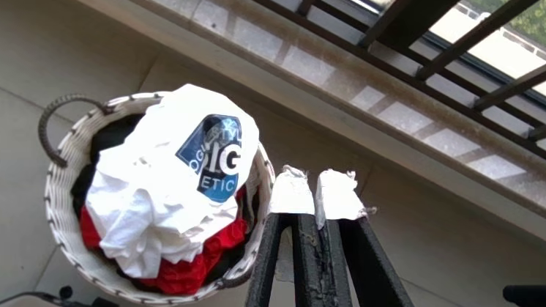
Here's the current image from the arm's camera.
I'm about to grab the white garment @ (170, 176). How wide is it? Tell me briefly. 21.2 cm, roughly.
What's the overall length of the white garment @ (170, 176)? Answer in a sentence. It's about 31.0 cm long.
Which has the larger depth value, the white garment @ (170, 176) or the round woven laundry basket? Answer in a sentence. The round woven laundry basket is further.
how far between the white garment @ (170, 176) and the round woven laundry basket @ (69, 157)
Tell me briefly. About 24.7 cm.
